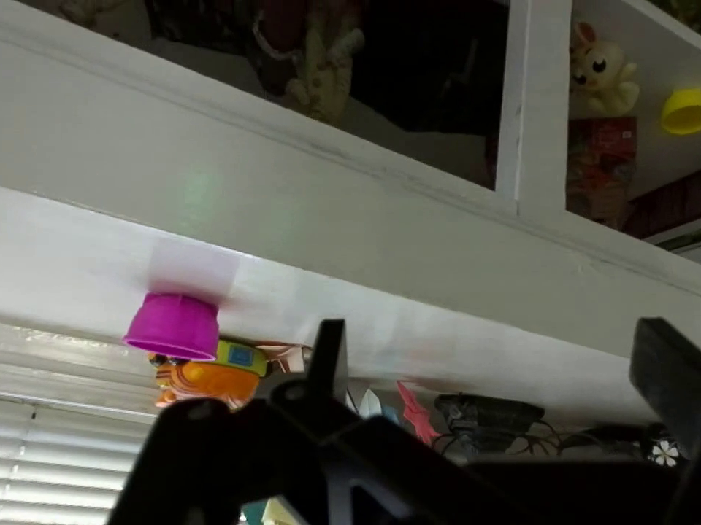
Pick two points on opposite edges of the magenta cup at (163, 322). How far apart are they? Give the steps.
Actual size ≈ 5.2 cm
Opposite edges: (133, 318), (218, 332)
Size in the image = √((218 - 133)² + (332 - 318)²) = 86 px
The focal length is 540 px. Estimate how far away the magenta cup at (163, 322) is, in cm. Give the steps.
Depth = focal length · actual size / size in the image = 540 · 5.2 / 86 = 32.7 cm
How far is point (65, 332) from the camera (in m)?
0.565
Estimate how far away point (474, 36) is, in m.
0.552
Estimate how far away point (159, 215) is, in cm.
23.3
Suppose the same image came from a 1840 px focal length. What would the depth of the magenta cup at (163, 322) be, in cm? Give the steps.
Depth = focal length · actual size / size in the image = 1840 · 5.2 / 86 = 111.3 cm
